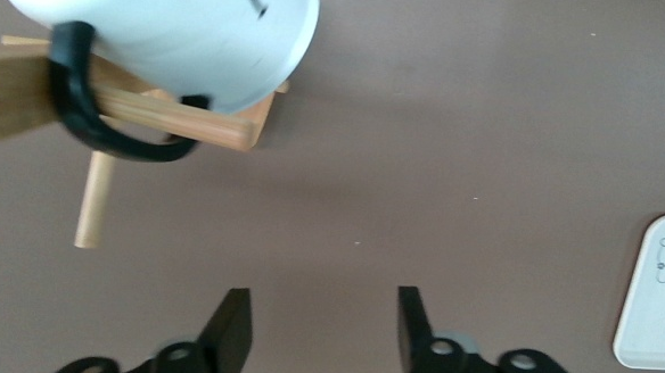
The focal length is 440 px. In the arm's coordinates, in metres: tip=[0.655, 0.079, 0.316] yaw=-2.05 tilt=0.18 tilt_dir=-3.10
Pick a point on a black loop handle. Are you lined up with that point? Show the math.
Black loop handle: pixel (72, 36)
Going straight down, the gripper lands at: (316, 130)
Gap right in the image ≈ -0.074 m
Gap up in the image ≈ 0.101 m
Image right, in the arm's axes = (cos(yaw), sin(yaw)) = (cos(-2.05), sin(-2.05)) = (-0.461, -0.887)
Image up, in the arm's axes = (-sin(yaw), cos(yaw)) = (0.887, -0.461)
Move = gap right · image right + gap up · image up = -0.074 · (-0.461, -0.887) + 0.101 · (0.887, -0.461) = (0.124, 0.019) m
Target = tip + move = (0.655, 0.079) + (0.124, 0.019) = (0.779, 0.098) m
Length of the move = √(0.124² + 0.019²) = 0.125 m
Lined up (within 0.02 m)? 0.125 ≥ 0.02, so no
